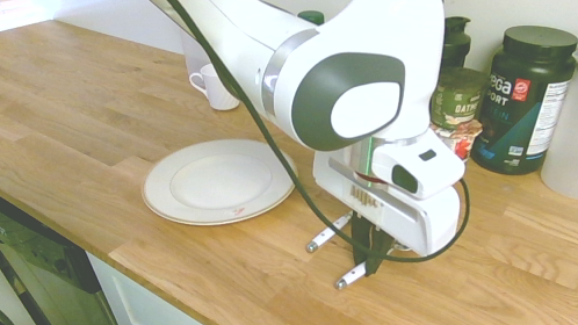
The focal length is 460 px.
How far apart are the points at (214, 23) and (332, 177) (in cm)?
23.2
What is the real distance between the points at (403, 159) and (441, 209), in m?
0.062
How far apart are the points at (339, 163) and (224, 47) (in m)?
0.193
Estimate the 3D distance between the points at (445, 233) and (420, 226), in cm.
2.5
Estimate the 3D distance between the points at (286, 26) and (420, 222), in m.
0.229
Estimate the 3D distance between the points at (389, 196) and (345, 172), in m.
0.069
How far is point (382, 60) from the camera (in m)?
0.362
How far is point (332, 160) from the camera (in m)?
0.551
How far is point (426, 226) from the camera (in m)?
0.463
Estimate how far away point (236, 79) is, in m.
0.418
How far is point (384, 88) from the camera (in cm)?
36.6
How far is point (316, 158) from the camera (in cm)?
57.1
